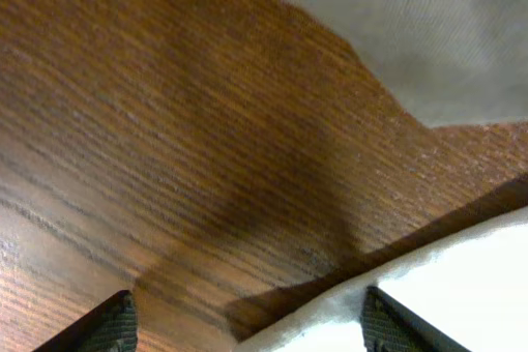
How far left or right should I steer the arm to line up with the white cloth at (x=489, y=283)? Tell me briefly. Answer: Estimate: 7.0cm right.
